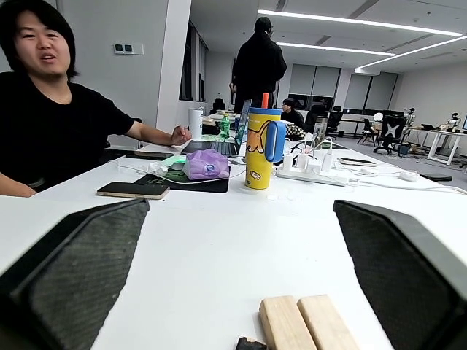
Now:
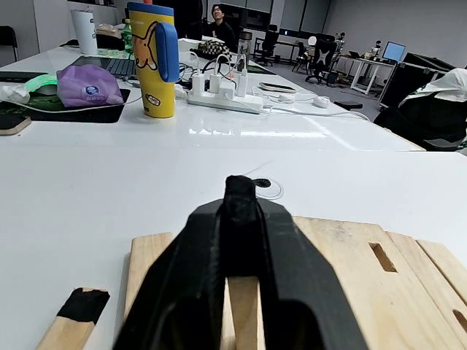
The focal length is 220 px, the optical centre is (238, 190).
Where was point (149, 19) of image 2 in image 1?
[263, 118]
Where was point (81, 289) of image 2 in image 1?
[245, 338]
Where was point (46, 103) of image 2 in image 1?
[176, 176]
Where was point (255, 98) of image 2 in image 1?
[340, 173]
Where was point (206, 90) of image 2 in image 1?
[293, 165]
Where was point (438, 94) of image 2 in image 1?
out of view
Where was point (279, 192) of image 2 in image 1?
hidden
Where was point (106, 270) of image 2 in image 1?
[256, 322]
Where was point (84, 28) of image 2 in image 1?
[195, 121]
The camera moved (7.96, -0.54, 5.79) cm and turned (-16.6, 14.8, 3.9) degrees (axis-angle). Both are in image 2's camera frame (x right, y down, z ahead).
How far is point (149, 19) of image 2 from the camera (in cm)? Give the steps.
In image 1: (263, 118)
Lens distortion: small
With the camera's turn undone = (263, 118) rotated by (16.6, -14.8, -3.9) degrees = (197, 37)
Parallax in x = 197 - 149 = 48 px
Pixels from centre = 197 - 238 = -41 px
Depth = (focal length * move right - pixels from centre * move ahead) / parallax = (220 * 7.96 - (-41) * 5.79) / 48 = (1751.2 - (-237.39)) / 48 = 1988.59 / 48 = 41.4 cm
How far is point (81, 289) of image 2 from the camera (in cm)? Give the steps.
In image 1: (245, 338)
Lens distortion: small
With the camera's turn undone = (245, 338) rotated by (16.6, -14.8, -3.9) degrees = (197, 261)
Parallax in x = 197 - 81 = 116 px
Pixels from centre = 197 - 238 = -41 px
Depth = (focal length * move right - pixels from centre * move ahead) / parallax = (220 * 7.96 - (-41) * 5.79) / 116 = (1751.2 - (-237.39)) / 116 = 1988.59 / 116 = 17.1 cm
